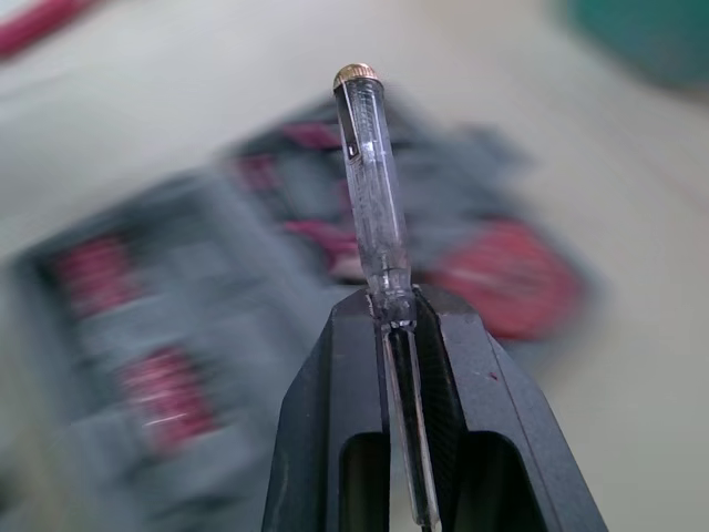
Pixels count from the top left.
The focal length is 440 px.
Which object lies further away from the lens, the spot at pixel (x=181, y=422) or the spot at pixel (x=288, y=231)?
The spot at pixel (x=288, y=231)
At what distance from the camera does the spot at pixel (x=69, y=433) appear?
196 millimeters
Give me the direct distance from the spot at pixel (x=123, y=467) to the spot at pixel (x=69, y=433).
37 millimeters
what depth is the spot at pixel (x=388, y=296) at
94 millimeters
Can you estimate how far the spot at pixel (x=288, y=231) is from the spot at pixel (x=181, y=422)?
105 millimeters
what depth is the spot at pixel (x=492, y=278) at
215 millimeters
